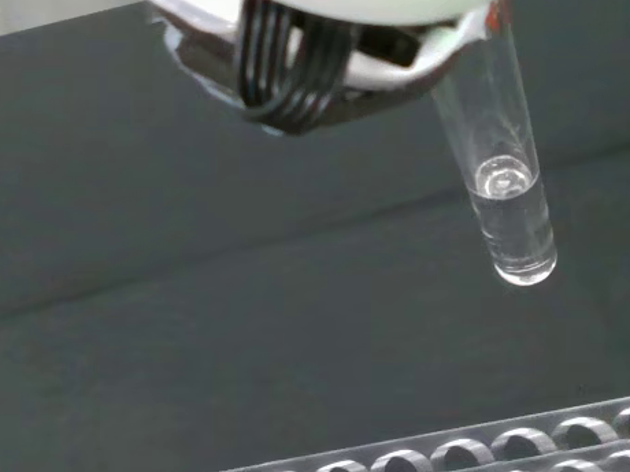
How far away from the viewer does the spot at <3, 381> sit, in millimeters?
465 millimeters
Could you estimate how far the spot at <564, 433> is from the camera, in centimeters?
39.5 centimeters
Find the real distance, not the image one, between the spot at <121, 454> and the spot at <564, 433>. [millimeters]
218 millimeters
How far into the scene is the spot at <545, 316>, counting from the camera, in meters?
0.450 meters
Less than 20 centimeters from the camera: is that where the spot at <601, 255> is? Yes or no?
no
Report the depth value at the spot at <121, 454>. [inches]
16.6 inches
